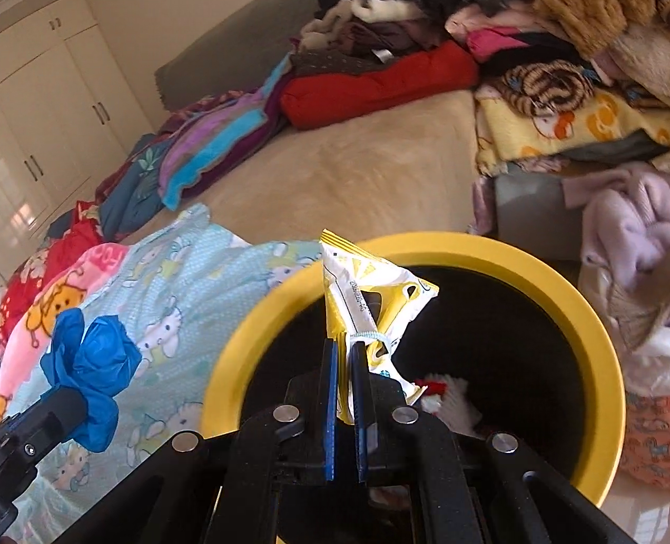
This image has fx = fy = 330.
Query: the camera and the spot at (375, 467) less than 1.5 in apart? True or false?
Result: false
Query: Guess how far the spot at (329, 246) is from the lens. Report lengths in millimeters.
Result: 173 mm
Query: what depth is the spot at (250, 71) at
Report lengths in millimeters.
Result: 1437 mm
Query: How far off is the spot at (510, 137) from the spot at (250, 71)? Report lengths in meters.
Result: 1.418 m
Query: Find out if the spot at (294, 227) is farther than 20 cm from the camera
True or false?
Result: true
